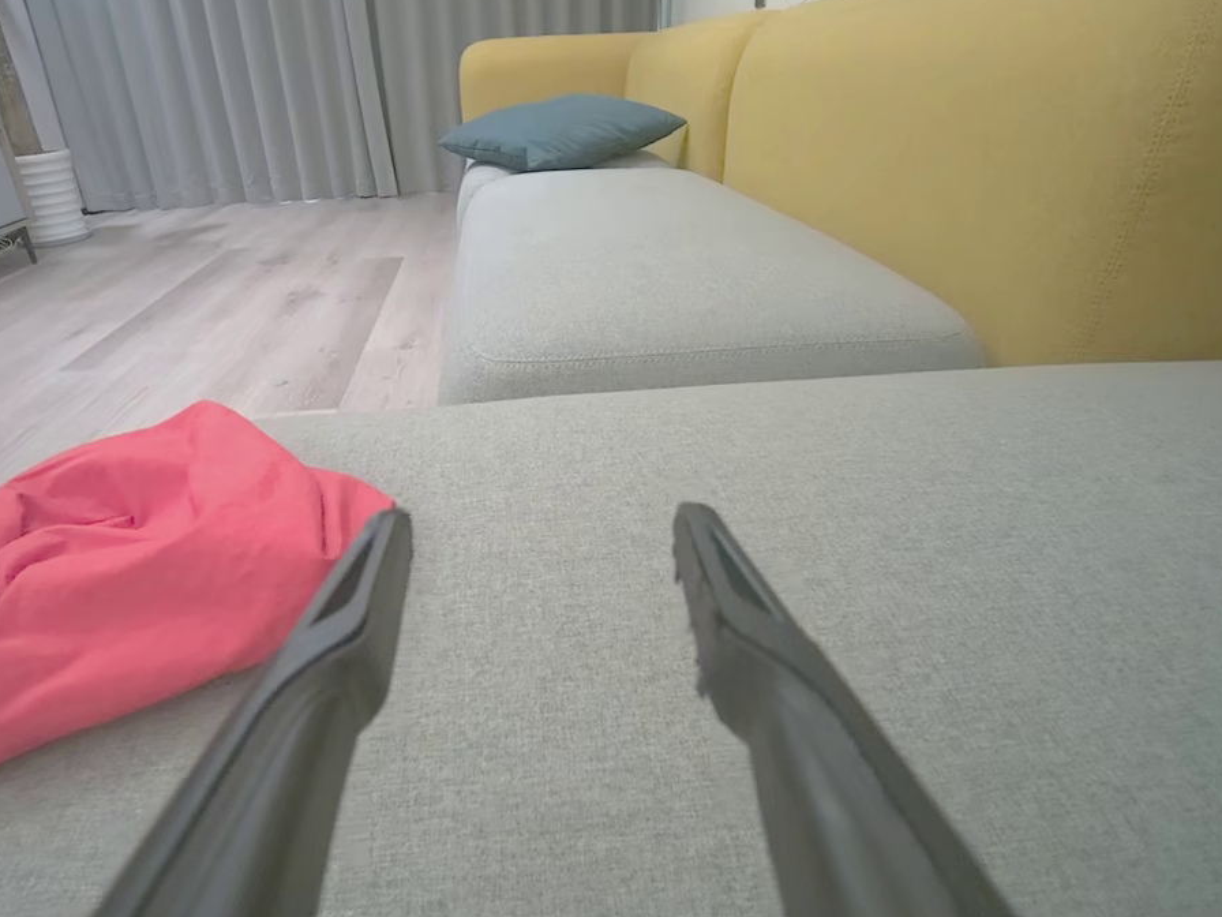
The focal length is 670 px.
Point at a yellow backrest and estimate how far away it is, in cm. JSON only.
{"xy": [1093, 134], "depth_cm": 57.8}
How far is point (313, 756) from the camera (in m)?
0.069
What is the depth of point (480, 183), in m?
1.684
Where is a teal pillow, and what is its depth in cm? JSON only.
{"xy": [566, 134], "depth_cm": 160.0}
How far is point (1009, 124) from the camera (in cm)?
67.7
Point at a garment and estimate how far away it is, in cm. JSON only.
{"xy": [130, 573], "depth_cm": 24.3}
